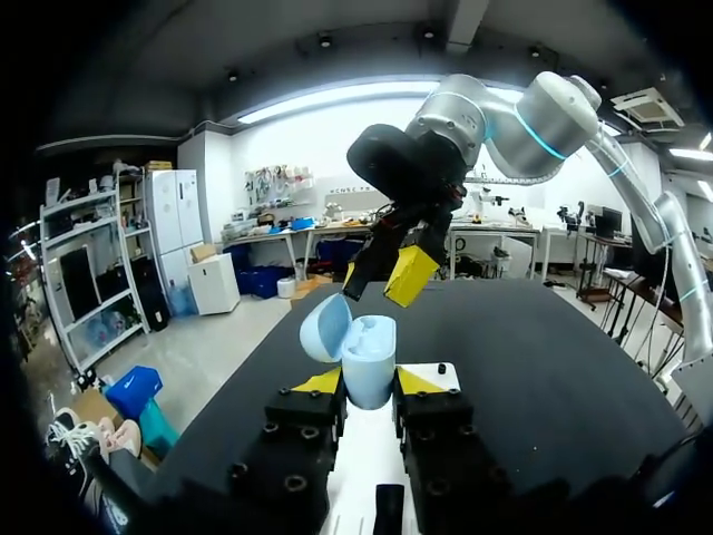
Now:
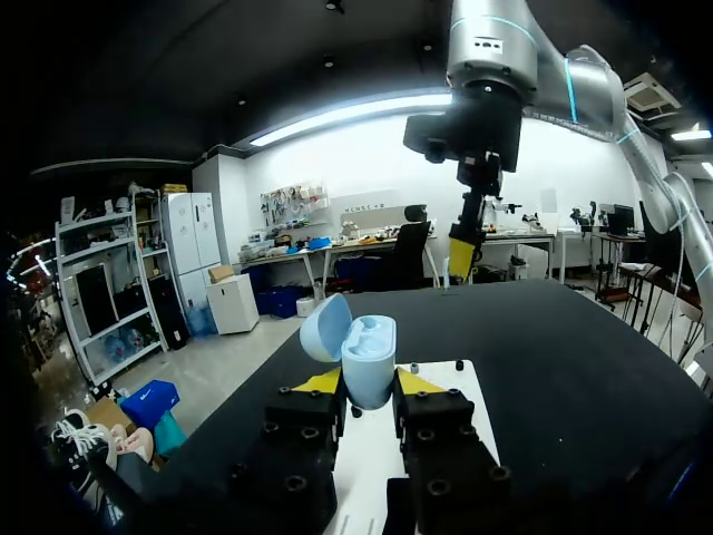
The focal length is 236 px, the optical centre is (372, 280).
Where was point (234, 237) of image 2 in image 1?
[217, 216]
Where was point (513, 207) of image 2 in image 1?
[499, 200]
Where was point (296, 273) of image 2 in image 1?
[278, 253]
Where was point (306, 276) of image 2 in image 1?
[288, 257]
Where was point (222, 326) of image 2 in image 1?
[203, 306]
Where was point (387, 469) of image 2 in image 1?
[376, 469]
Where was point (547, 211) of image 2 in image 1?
[534, 206]
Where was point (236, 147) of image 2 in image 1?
[224, 124]
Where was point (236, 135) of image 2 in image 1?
[225, 111]
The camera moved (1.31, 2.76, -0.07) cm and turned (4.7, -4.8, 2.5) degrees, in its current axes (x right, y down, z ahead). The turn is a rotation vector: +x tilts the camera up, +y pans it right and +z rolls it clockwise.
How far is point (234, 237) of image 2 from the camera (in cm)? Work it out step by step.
In image 1: (217, 216)
Lens distortion: too large to triangulate
Estimated depth ≈ 310.1 cm
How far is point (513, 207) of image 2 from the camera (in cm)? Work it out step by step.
In image 1: (499, 200)
Lens distortion: too large to triangulate
Estimated depth ≈ 216.0 cm
